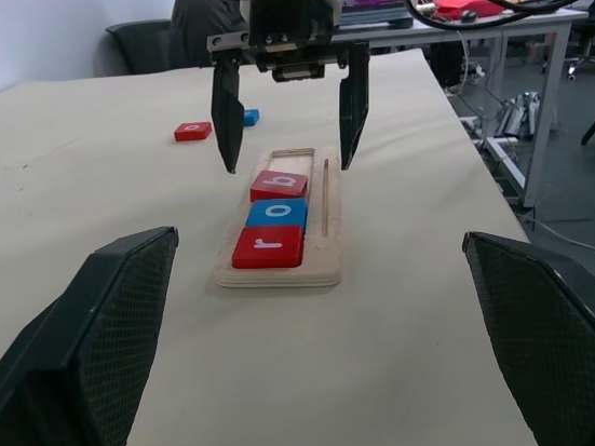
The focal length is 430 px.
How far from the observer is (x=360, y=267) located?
0.22 metres

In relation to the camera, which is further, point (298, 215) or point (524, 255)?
point (298, 215)

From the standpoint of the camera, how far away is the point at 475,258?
9.9 cm

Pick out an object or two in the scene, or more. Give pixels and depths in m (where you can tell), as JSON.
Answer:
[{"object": "red block", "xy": [192, 131], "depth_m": 0.408}, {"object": "blue block", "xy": [251, 118]}]

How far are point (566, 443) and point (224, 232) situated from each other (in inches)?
8.24

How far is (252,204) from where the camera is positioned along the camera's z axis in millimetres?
273

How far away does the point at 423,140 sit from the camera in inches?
14.15

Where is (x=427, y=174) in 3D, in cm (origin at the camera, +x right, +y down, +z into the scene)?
(9.2, -3.5, 30.3)

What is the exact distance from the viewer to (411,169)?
314 millimetres

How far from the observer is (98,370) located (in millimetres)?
62

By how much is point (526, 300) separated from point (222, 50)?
0.23m

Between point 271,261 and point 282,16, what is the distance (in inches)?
5.08

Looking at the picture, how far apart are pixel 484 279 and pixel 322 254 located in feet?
0.41

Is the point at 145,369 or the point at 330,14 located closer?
the point at 145,369

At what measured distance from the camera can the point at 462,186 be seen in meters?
0.28

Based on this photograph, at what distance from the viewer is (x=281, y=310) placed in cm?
19.5

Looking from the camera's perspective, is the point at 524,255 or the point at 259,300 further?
the point at 259,300

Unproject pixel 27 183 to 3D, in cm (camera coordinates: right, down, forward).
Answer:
(-23.7, -3.5, 36.5)
